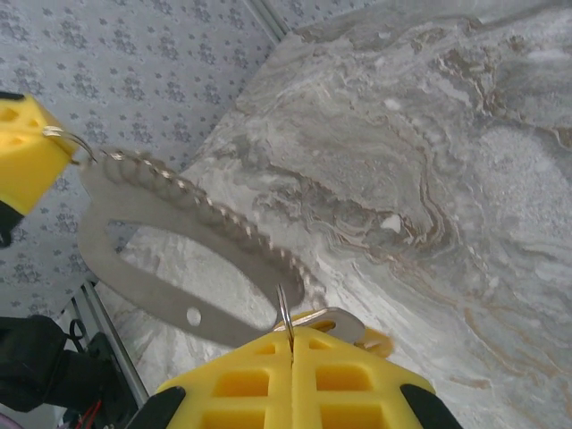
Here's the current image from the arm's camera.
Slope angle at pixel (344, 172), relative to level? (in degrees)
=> 0
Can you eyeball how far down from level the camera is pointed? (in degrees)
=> 37
